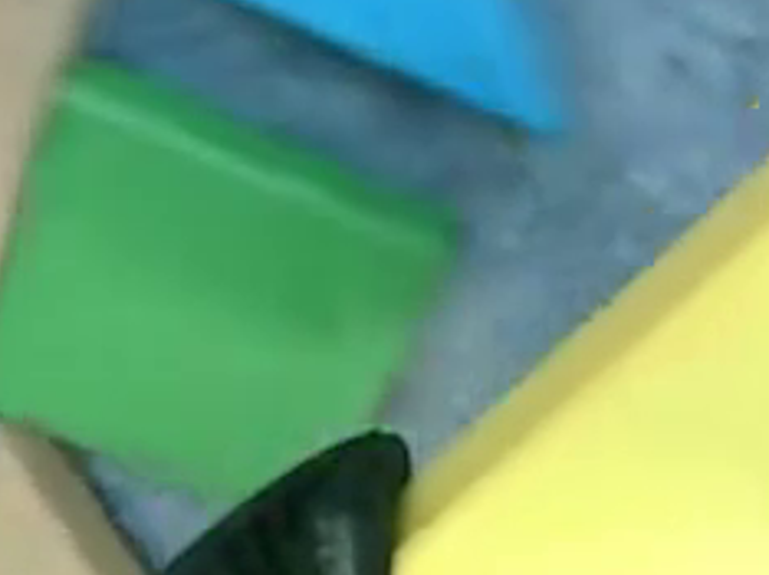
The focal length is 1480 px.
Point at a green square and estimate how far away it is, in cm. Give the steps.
Position in the image: (208, 310)
Edge pixels: (17, 225), (393, 374)
Size in pixels = √((393 - 17)² + (374 - 225)²) = 404 px
Physical size ≈ 3.5 cm
Distance = focal length · physical size / size in pixels = 1480 · 3.5 / 404 = 12.8 cm
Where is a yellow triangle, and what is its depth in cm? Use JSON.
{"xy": [750, 524], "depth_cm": 10.4}
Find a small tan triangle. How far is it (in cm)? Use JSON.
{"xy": [41, 566], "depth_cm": 14.5}
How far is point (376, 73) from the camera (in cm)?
13.1
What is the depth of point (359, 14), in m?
0.119
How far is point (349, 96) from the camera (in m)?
0.132
